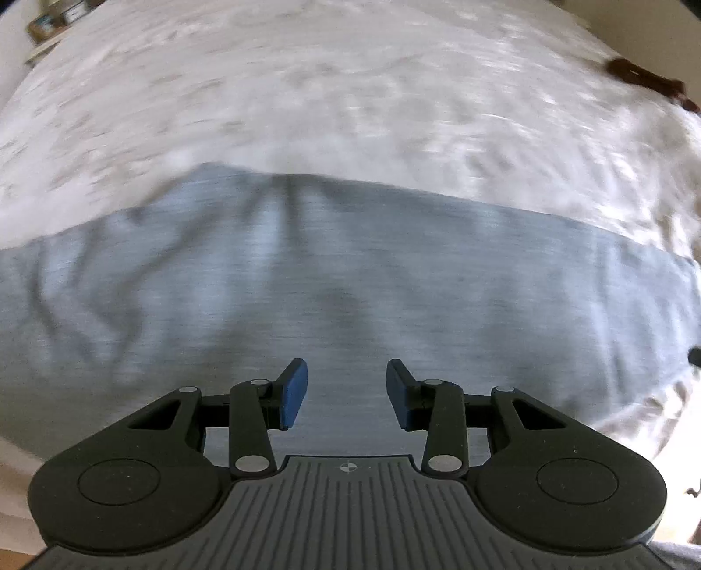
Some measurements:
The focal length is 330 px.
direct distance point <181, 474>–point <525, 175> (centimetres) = 34
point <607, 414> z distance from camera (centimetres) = 19
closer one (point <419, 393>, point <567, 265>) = point <419, 393>
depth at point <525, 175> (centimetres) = 27
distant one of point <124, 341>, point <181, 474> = point <124, 341>
